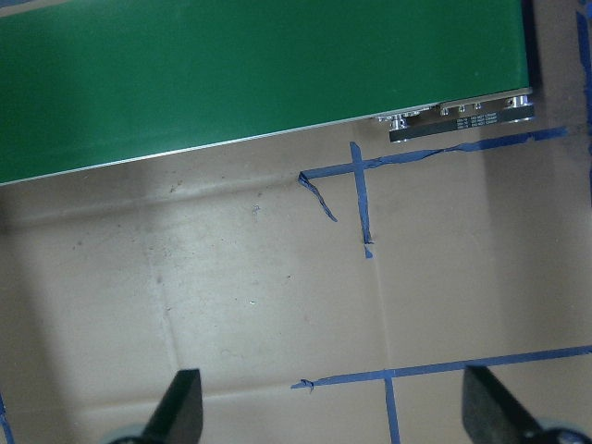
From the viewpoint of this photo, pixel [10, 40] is 15.7 inches away.
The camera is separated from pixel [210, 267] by 19.2 inches.
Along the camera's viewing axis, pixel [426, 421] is 19.6 inches out.
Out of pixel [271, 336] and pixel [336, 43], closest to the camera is pixel [336, 43].
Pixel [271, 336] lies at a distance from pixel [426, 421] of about 8.1 inches.
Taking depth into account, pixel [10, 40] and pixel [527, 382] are 25.1 inches apart.
